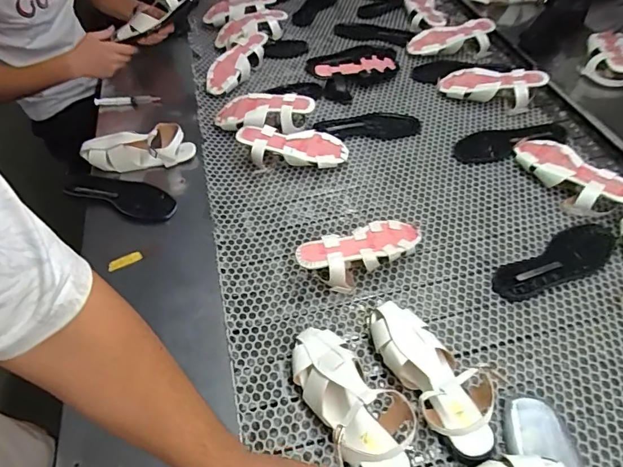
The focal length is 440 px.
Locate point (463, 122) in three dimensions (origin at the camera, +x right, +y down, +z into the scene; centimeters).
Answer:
(37.3, -27.3, 108.5)

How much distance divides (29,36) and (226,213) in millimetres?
816

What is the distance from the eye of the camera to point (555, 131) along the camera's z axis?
3.395ft

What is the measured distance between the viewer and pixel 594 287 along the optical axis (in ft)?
2.50

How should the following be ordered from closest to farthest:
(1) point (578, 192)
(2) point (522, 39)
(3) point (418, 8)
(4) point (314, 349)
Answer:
(4) point (314, 349) < (1) point (578, 192) < (2) point (522, 39) < (3) point (418, 8)

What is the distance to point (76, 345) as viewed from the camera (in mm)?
362

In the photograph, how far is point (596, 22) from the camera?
5.180 feet

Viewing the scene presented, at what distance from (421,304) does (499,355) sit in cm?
14.2

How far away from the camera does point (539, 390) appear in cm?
66.1

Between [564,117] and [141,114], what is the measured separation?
109.1 centimetres

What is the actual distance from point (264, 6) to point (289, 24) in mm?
106

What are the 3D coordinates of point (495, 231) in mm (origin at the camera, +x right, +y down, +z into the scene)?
(358, -4, 862)

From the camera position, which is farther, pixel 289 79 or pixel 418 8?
pixel 418 8

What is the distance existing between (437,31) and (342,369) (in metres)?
1.11

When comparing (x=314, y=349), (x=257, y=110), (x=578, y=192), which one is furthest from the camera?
(x=257, y=110)

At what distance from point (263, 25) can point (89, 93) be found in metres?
0.58

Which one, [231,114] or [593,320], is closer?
[593,320]

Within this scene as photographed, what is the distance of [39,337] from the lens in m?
0.34

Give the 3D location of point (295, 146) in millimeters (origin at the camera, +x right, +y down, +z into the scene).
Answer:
(-34, -189, 960)

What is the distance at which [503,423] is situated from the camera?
2.045ft

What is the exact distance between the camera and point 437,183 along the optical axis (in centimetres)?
96.6

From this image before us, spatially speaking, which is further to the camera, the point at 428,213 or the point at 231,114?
the point at 231,114

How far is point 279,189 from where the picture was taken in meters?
0.96
